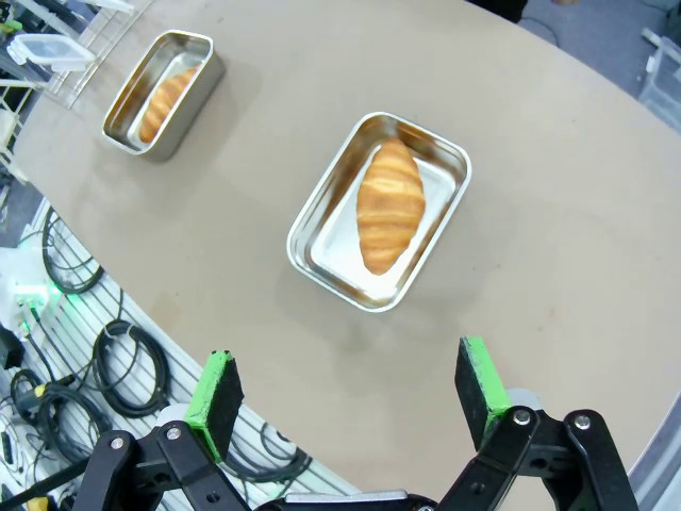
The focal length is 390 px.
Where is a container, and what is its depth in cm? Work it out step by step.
Location: (322, 244)
Edges: (322, 176), (434, 242)
Span in the image = √((434 − 322)² + (242 − 176)²) = 130 px
Real span ≈ 13.7 cm
Distance from the camera = focal length × real span / span in the image = 390 × 13.7 / 130 = 41.1 cm
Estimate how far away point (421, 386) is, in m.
0.396
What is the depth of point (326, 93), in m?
0.451
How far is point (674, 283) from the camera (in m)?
0.345
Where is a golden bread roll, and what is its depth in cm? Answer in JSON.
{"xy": [391, 201], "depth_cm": 37.1}
